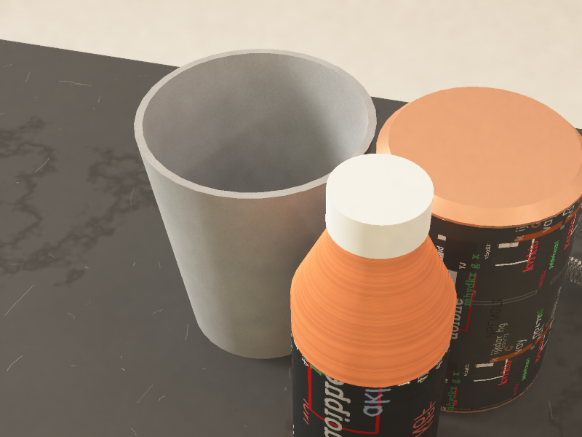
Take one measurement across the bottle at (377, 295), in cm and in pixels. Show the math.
Actual size ≈ 5.0 cm
Endpoints: (290, 295), (455, 295)
Size in the image = 455 − 290 = 165 px
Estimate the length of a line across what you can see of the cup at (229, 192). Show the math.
Actual size ≈ 10.8 cm
Endpoints: (188, 297), (285, 50)
Size in the image = √((285 − 188)² + (297 − 50)²) = 265 px
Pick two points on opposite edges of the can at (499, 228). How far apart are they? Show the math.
Actual size ≈ 12.0 cm
Endpoints: (463, 86), (537, 374)
Size in the image = √((537 − 463)² + (374 − 86)²) = 297 px
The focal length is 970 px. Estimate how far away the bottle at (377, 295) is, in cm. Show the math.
Depth = focal length × actual size / size in the image = 970 × 5.0 / 165 = 29.4 cm
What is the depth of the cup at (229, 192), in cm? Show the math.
Depth = focal length × actual size / size in the image = 970 × 10.8 / 265 = 39.5 cm
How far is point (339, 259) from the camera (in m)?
0.277
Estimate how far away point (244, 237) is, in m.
0.343
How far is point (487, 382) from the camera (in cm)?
36.8
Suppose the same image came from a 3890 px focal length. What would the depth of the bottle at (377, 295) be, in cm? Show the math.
Depth = focal length × actual size / size in the image = 3890 × 5.0 / 165 = 117.9 cm
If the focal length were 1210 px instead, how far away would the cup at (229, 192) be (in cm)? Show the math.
Depth = focal length × actual size / size in the image = 1210 × 10.8 / 265 = 49.3 cm
